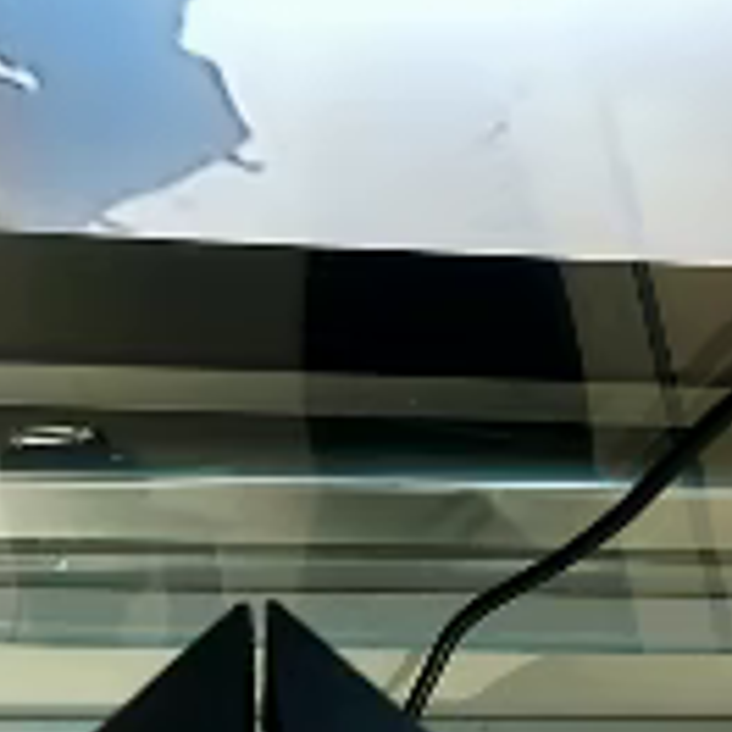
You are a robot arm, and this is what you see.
Give me the depth of the spot at (374, 52). Measure in cm. Answer: 22.1
For the log: distance between the spot at (252, 169) and the spot at (673, 673)? Measure in cm. Answer: 33.4
What is the distance between the camera and the spot at (219, 335)? Measure in cm. Answer: 44.4
Please tell me the depth of the spot at (252, 169) as seen from the camera. Measure in cm. Answer: 23.6
The spot at (673, 673) — depth? Measure in cm. Answer: 49.7
distance the spot at (690, 640) and the spot at (219, 335)
Measure in cm. Answer: 20.6
Is distance camera to the spot at (385, 97) smaller than 60 cm? Write 1 for yes and 0 for no. Answer: 1
